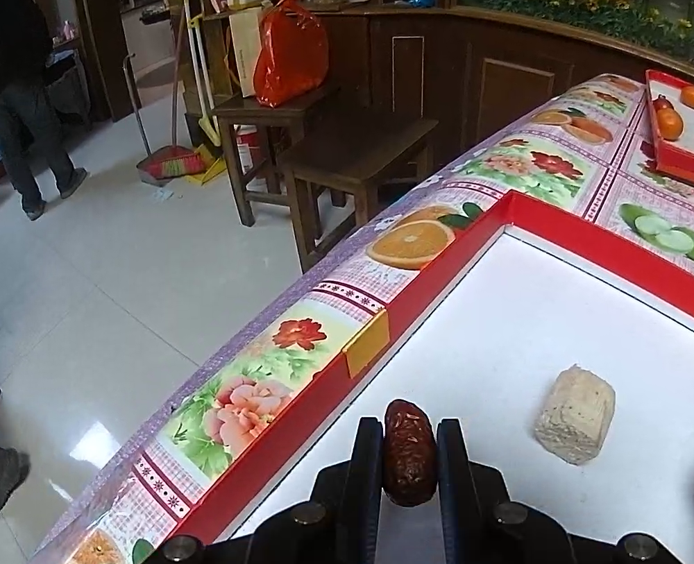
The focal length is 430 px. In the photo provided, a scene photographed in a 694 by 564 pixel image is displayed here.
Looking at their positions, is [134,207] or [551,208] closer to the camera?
[551,208]

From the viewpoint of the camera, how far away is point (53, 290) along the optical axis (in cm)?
147.5

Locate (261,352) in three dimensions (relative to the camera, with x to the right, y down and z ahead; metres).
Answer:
(-0.039, 0.031, 0.188)

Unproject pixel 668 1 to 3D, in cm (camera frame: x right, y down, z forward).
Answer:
(84.7, -83.7, 75.1)

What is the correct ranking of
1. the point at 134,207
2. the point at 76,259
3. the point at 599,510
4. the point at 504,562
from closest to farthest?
the point at 504,562 < the point at 599,510 < the point at 76,259 < the point at 134,207

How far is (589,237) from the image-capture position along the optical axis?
20.1cm

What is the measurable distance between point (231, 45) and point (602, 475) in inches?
56.89

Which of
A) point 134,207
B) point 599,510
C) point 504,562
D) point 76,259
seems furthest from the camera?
point 134,207

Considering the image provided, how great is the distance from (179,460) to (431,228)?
0.179 metres

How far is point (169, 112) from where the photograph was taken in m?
2.734

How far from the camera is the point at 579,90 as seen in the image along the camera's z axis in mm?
442

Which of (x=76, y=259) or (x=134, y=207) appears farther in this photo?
(x=134, y=207)

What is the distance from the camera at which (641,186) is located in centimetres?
28.7

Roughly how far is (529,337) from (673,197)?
0.233 m

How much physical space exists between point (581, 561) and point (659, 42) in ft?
4.409

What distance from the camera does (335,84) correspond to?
1320 mm

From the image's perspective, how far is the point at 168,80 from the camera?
3.379 m

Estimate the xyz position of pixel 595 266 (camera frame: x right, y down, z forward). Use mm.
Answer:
(133, -11, 204)

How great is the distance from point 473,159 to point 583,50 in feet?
3.300

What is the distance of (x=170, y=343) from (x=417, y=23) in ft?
4.040

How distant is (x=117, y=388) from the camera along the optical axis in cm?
111.8

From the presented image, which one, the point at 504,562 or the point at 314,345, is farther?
the point at 314,345

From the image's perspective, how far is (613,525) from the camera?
0.114 meters
